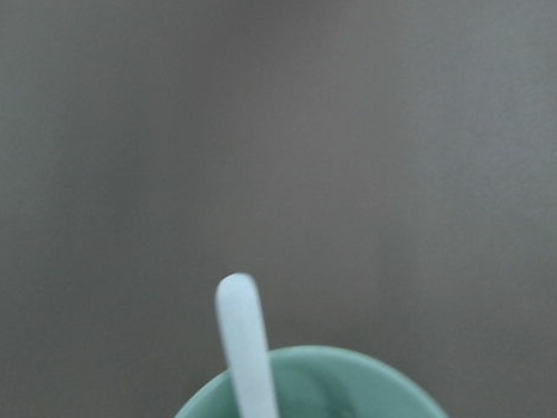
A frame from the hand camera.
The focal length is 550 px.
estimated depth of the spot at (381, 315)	29 cm
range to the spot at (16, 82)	38 cm
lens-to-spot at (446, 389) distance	27 cm
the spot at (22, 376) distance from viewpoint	30 cm
